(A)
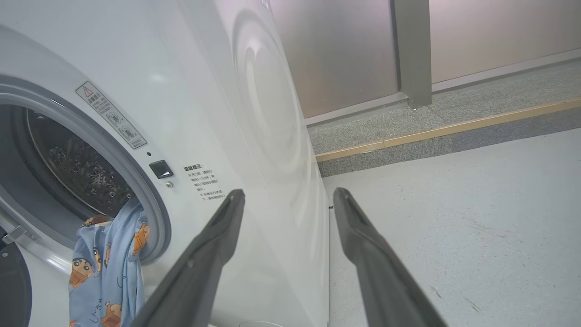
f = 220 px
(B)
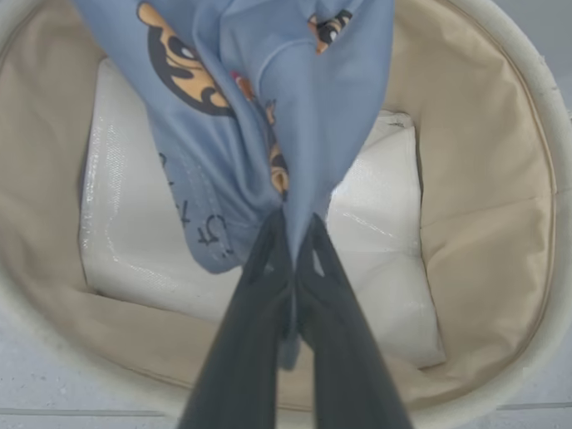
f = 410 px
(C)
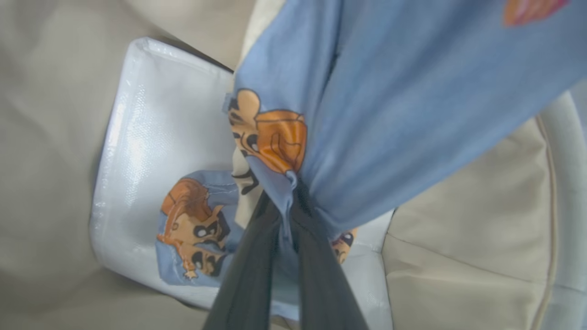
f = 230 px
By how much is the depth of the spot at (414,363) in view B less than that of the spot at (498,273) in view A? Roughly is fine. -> 8 inches
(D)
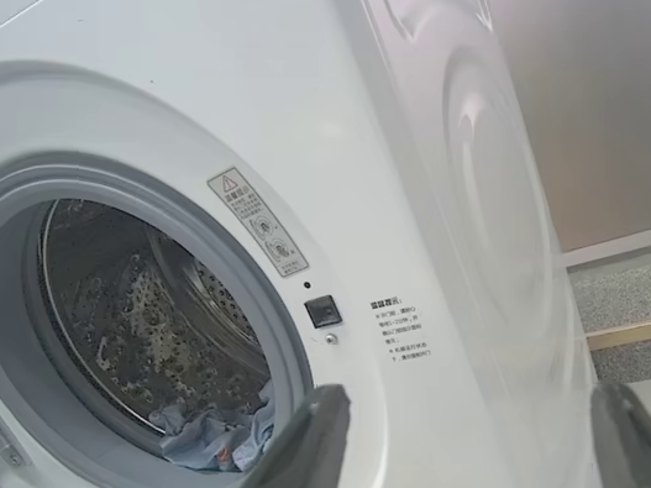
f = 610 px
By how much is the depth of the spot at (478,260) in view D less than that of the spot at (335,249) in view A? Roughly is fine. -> 7 inches
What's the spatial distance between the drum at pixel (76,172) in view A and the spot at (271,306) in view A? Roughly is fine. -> 19 inches
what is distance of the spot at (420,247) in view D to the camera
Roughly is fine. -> 16 inches
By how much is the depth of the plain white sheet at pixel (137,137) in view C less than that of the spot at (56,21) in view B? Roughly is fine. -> 2 inches
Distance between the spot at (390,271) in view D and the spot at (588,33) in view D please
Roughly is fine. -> 37 inches
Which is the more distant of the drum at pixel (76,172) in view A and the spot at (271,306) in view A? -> the drum at pixel (76,172) in view A
